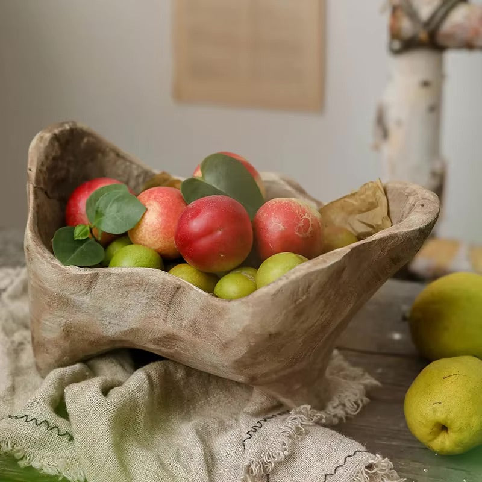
Query: Which sits closer to the camera, the brown paper seen at 360,211 or the wooden bowl seen at 185,312, in this frame?
Result: wooden bowl
